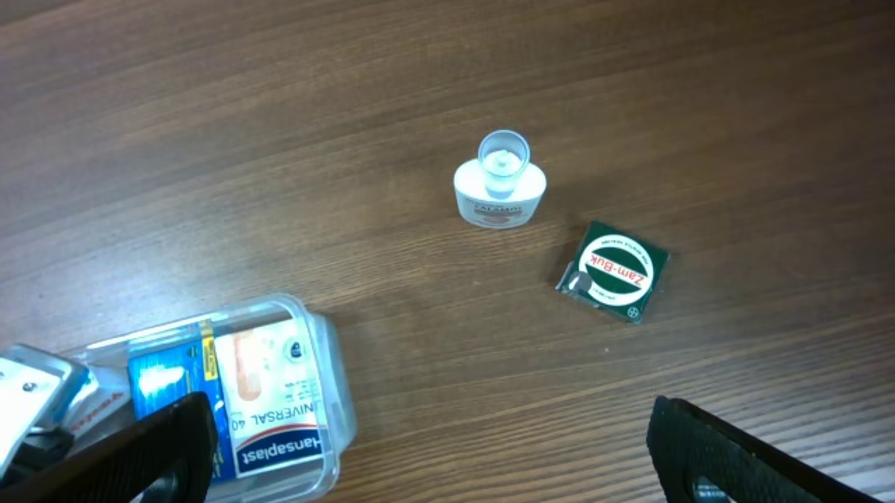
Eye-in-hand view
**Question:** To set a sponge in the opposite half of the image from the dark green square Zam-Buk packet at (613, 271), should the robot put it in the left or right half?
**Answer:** left

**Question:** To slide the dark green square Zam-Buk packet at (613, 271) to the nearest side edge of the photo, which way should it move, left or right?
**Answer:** right

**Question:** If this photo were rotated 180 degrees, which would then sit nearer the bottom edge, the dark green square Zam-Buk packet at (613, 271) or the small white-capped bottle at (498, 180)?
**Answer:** the small white-capped bottle

